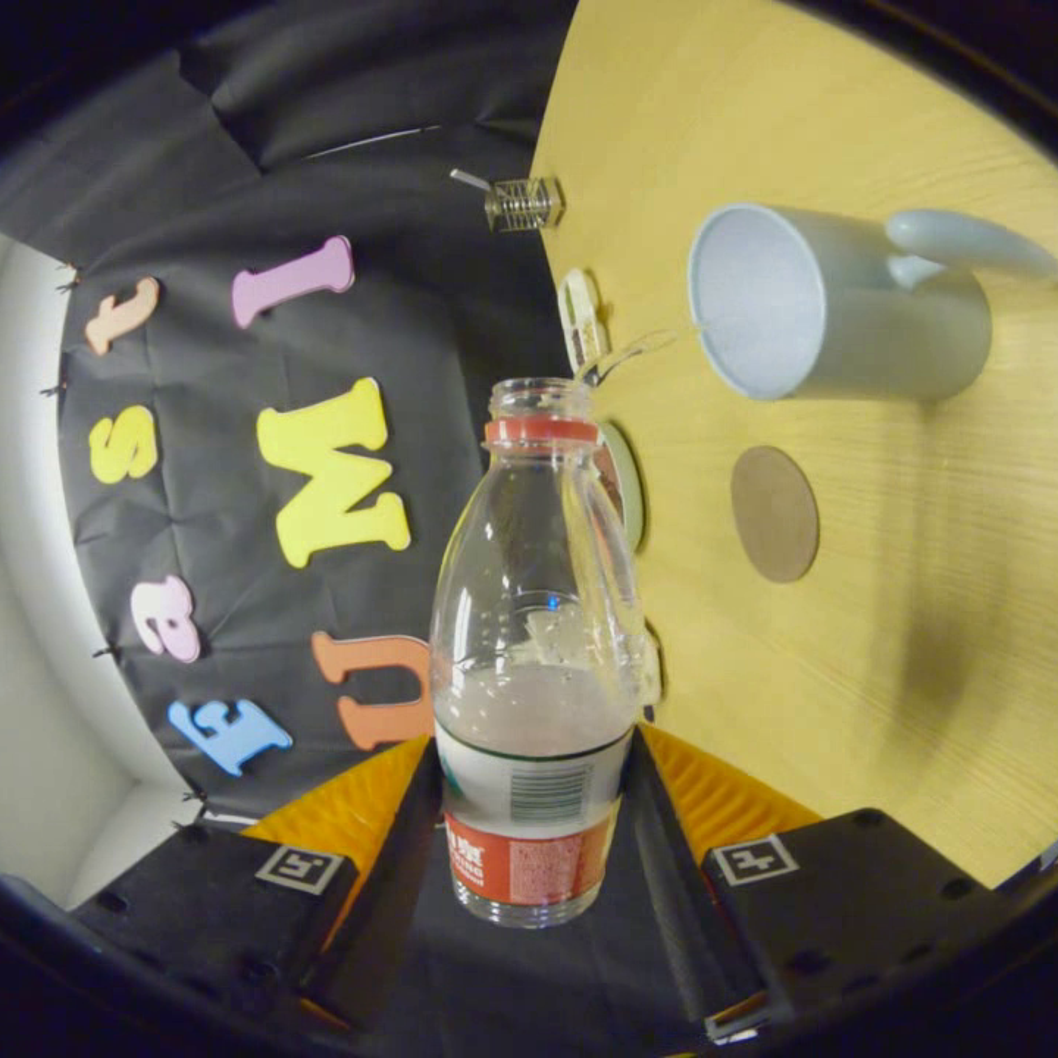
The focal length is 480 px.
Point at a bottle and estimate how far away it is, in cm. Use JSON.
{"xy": [535, 637], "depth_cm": 10.8}
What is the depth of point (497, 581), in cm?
11.0
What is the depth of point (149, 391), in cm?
83.5
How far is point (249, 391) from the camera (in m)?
0.830
